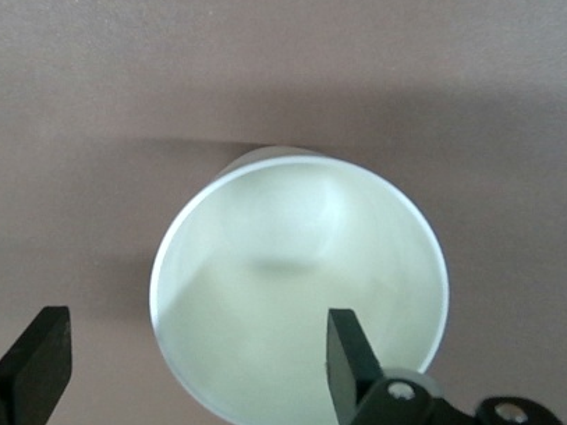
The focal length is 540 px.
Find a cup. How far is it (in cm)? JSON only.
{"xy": [297, 233], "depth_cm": 22.0}
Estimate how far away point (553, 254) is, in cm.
22.1
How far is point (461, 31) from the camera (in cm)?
20.9
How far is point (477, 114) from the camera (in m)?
0.213
